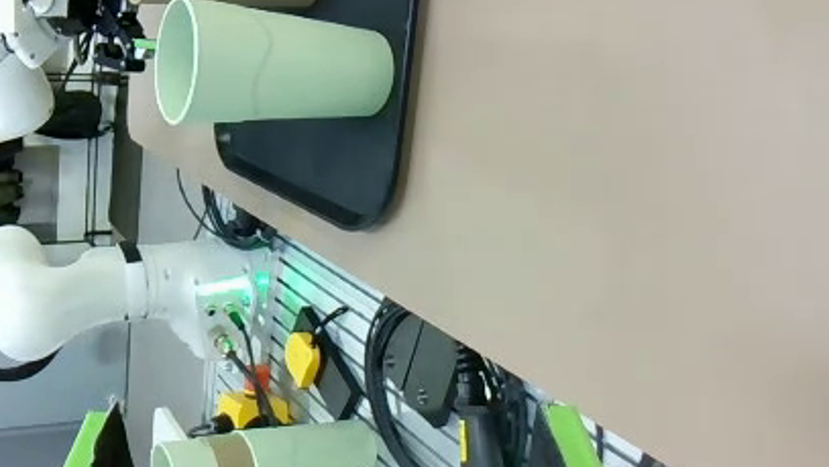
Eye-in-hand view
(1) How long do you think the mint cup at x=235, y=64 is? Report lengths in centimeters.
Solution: 17.3 cm
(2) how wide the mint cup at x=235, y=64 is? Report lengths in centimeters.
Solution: 7.2 cm
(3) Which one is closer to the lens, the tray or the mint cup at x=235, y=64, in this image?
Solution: the mint cup
